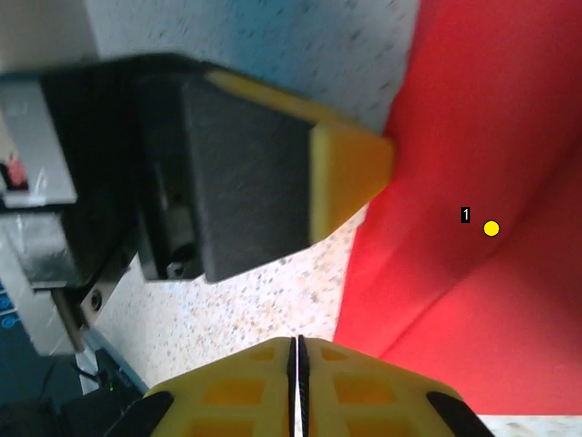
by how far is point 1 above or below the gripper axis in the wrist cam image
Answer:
Offset is 25 mm up.
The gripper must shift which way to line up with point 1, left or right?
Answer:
Going by the photo, right.
